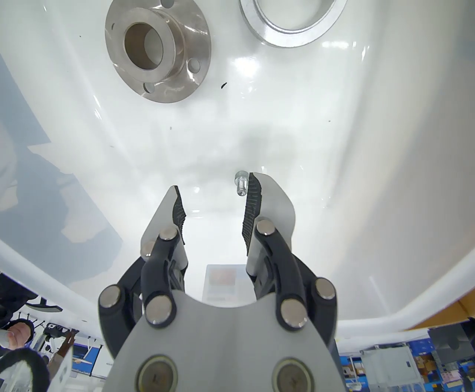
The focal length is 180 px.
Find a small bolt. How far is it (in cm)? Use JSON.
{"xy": [241, 182], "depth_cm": 14.4}
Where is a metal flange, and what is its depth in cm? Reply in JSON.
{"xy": [157, 49], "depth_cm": 9.1}
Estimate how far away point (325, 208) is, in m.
0.169
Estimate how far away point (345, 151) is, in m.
0.129
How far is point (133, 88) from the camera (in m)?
0.102
